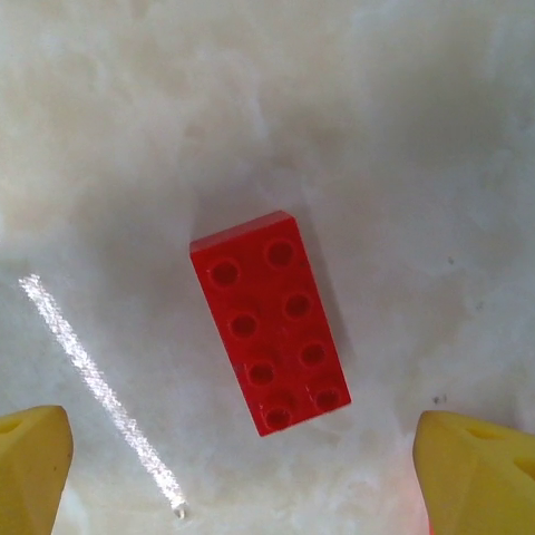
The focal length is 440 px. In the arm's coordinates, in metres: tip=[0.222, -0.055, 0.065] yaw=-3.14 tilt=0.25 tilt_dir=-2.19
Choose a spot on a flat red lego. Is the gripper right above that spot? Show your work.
Flat red lego: pixel (269, 321)
Going straight down, the gripper lands at: (222, 353)
Offset right in the picture ≈ 0.013 m
Offset up in the picture ≈ 0.010 m
Picture right, in the arm's axes = (cos(yaw), sin(yaw)) = (cos(-3.14), sin(-3.14)) = (-1.000, -0.002)
Picture up, in the arm's axes = (-sin(yaw), cos(yaw)) = (0.002, -1.000)
Move = offset right × picture right + offset up × picture up = 0.013 × (-1.000, -0.002) + 0.010 × (0.002, -1.000) = (-0.013, -0.010) m
Goal = tip + move = (0.222, -0.055) + (-0.013, -0.010) = (0.209, -0.065) m
Length of the move = √((-0.013)² + (-0.010)²) = 0.016 m
Lined up (within 0.02 m)? 0.016 < 0.02, so yes
